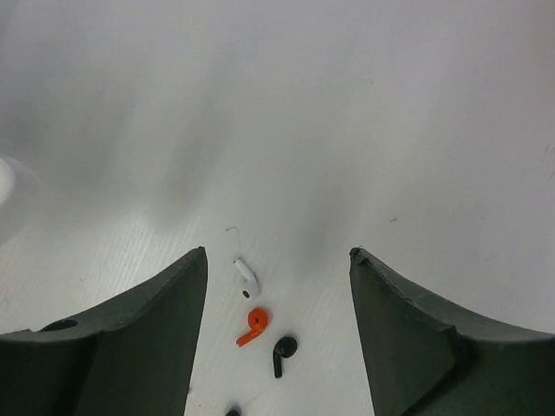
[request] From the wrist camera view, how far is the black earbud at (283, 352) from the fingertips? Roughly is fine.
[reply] ~6 in.
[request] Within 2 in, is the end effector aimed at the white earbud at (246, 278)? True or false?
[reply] False.
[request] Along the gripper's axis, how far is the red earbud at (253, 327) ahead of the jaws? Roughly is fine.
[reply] ~1 in.
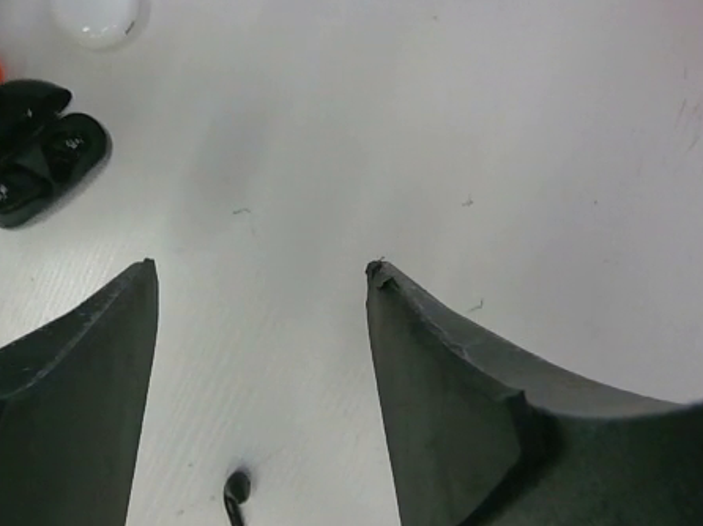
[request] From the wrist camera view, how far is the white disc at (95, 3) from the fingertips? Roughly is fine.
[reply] ~9 in.
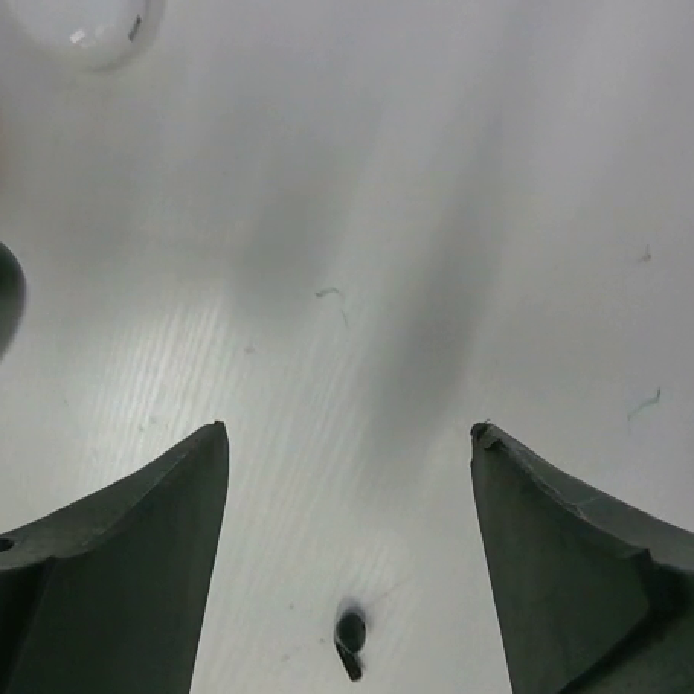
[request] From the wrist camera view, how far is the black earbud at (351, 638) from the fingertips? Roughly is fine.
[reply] ~6 in.
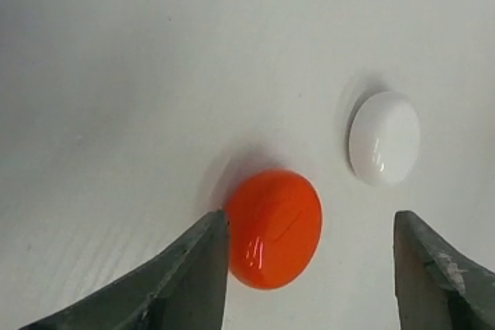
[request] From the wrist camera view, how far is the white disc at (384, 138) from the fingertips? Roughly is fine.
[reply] ~5 in.
